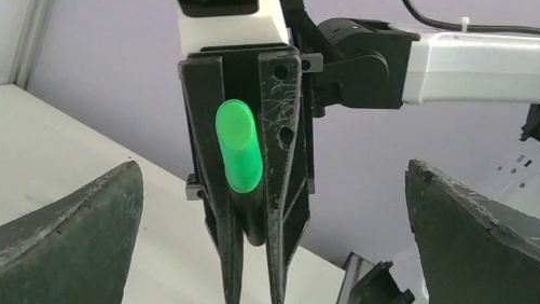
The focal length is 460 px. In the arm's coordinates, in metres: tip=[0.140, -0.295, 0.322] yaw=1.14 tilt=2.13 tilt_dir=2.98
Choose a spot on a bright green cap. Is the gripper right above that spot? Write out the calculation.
Bright green cap: pixel (237, 132)
Going straight down, the gripper lands: below the picture
Gap right in the picture ≈ -0.015 m
Gap up in the picture ≈ 0.039 m
Picture right, in the arm's axes = (cos(yaw), sin(yaw)) = (cos(1.14), sin(1.14)) = (0.418, 0.909)
Picture up, in the arm's axes = (-sin(yaw), cos(yaw)) = (-0.909, 0.418)
Move = gap right * picture right + gap up * picture up = -0.015 * (0.418, 0.909) + 0.039 * (-0.909, 0.418) = (-0.042, 0.003) m
New position = tip + move = (0.140, -0.295) + (-0.042, 0.003) = (0.098, -0.292) m
Length of the move = sqrt((-0.042)^2 + 0.003^2) = 0.042 m
Lined up (within 0.02 m)? 0.042 >= 0.02, so no
